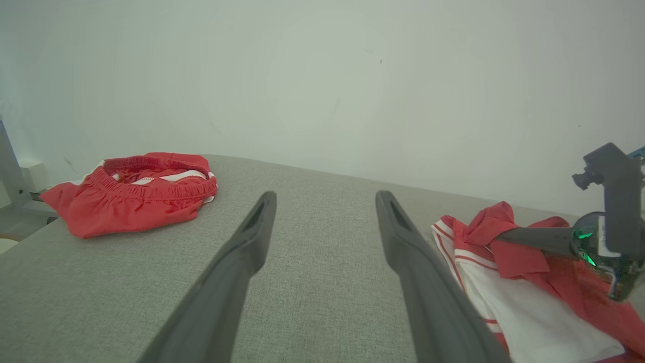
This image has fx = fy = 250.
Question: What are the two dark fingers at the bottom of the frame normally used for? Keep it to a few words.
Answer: Gripping and picking up objects

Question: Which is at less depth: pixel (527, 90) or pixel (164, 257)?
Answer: pixel (164, 257)

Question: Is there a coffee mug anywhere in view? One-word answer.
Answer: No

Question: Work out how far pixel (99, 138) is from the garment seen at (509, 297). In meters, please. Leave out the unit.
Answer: 0.997

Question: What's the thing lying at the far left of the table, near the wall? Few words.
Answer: Crumpled red garment

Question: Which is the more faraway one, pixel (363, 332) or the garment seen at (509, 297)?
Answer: garment seen at (509, 297)

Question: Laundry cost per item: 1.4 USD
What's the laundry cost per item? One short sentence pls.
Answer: The laundry cost is 1.4 USD per item.

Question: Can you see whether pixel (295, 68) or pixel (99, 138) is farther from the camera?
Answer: pixel (99, 138)

